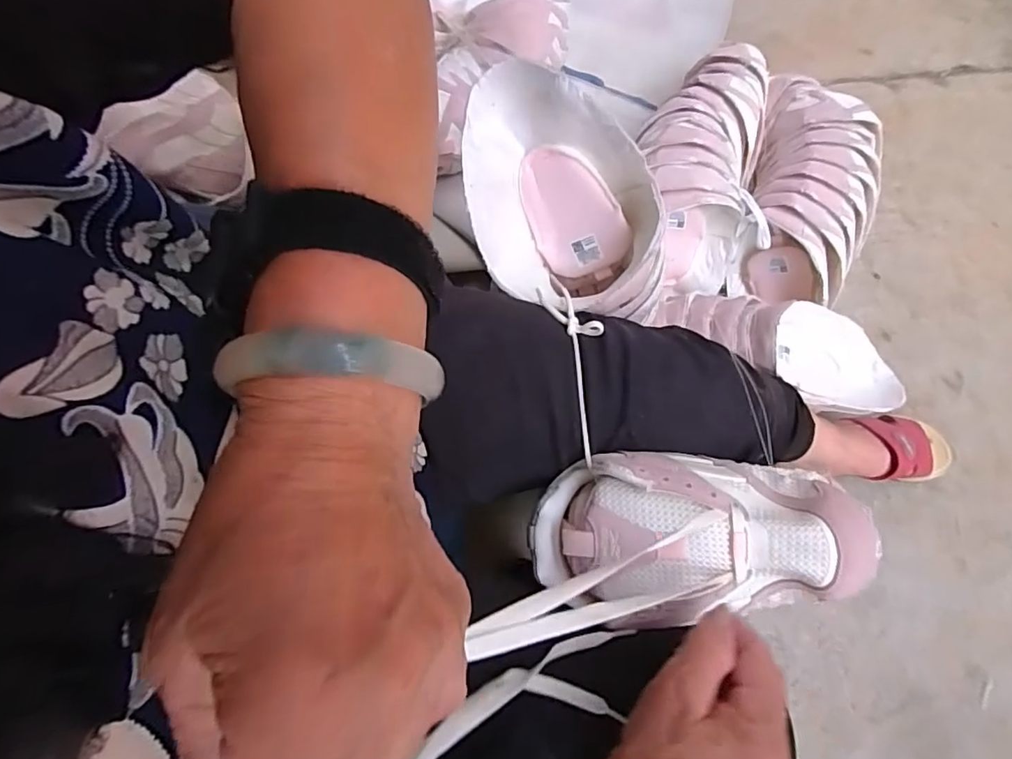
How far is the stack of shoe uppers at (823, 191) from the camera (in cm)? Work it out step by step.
Endpoints: (863, 101), (823, 305)
True size ≈ 29.2 cm
Size in pixels = √((863 − 823)² + (305 − 101)²) = 208 px
Focal length ≈ 550 px
Depth = focal length × true size ÷ size in pixels = 550 × 29.2 ÷ 208 = 77.2 cm
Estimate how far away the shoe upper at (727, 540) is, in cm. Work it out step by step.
Endpoints: (529, 540), (879, 540)
True size ≈ 23.5 cm
Size in pixels = 879 − 529 = 350 px
Depth = focal length × true size ÷ size in pixels = 550 × 23.5 ÷ 350 = 36.9 cm
